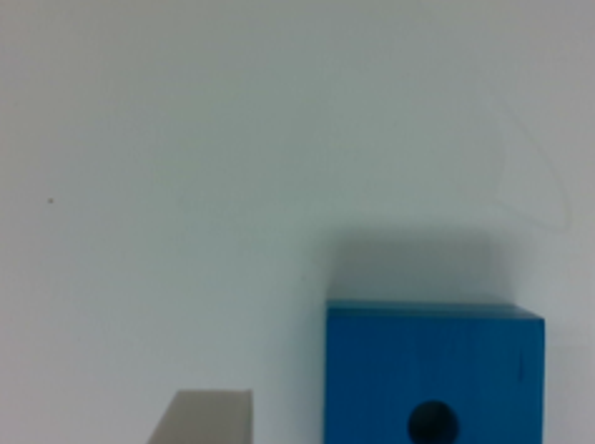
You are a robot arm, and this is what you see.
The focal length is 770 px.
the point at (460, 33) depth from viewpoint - 0.267 m
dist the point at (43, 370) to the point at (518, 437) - 0.161 m
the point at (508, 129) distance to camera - 0.268 m
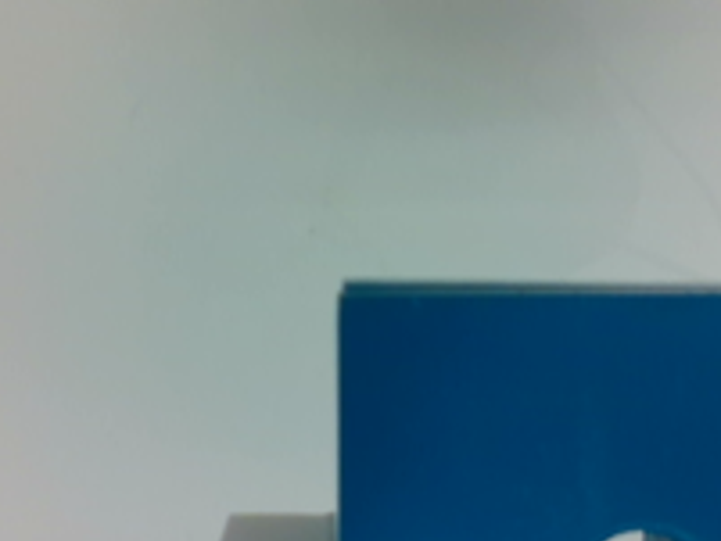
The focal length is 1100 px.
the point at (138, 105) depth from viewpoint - 0.277 m
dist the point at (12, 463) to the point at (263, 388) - 0.067 m
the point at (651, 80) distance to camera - 0.280 m
